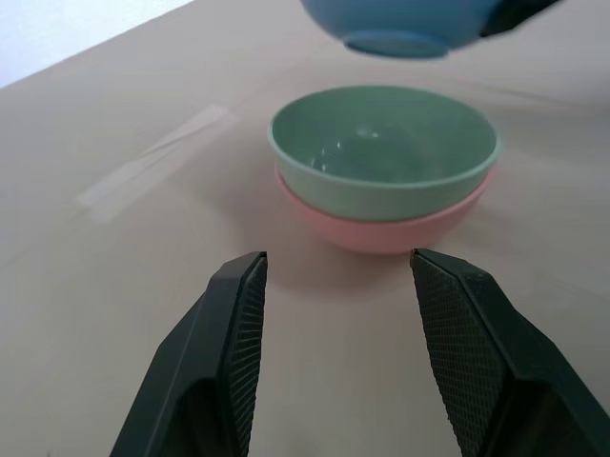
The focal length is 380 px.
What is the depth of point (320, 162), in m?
0.27
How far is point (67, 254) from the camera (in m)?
0.29
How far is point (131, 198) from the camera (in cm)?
33.2
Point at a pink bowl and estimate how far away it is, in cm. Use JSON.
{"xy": [398, 237], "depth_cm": 20.0}
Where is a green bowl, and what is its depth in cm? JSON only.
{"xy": [414, 159], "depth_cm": 26.9}
